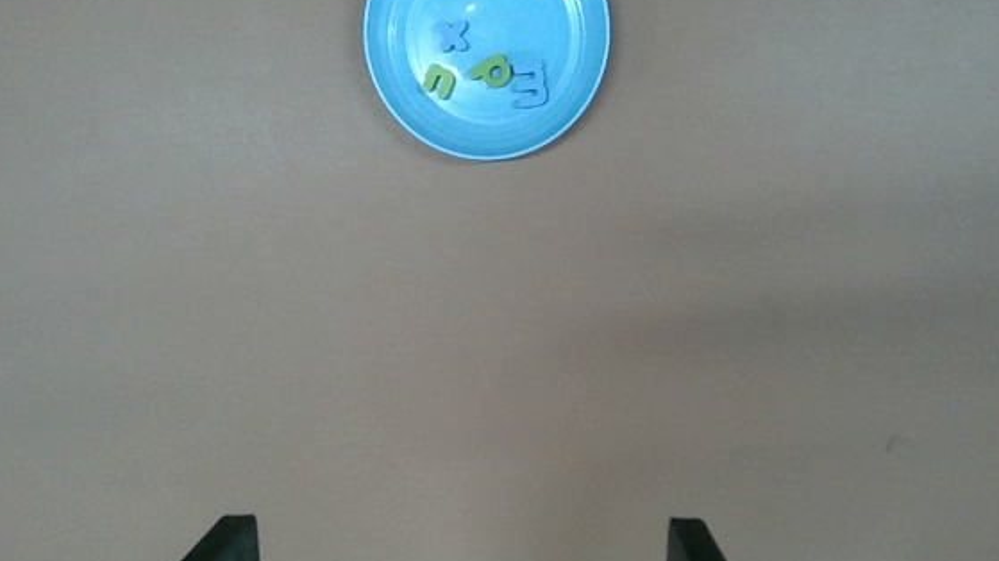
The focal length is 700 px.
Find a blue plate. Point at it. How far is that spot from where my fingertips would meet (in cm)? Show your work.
Where the fingertips would meet: pixel (462, 557), depth ≈ 16.4 cm
Blue plate: pixel (486, 9), depth ≈ 57.2 cm
Forward = object depth − fingertip depth = 57.2 − 16.4 = 40.8 cm
Right of the fingertips ≈ -0.6 cm
Down from the fingertips ≈ -29.9 cm
Distance = √(forward² + right² + down²) = √(40.8² + (-0.6)² + (-29.9)²) = 50.6 cm
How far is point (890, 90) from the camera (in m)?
0.59
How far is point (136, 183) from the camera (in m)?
0.60
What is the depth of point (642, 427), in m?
0.65
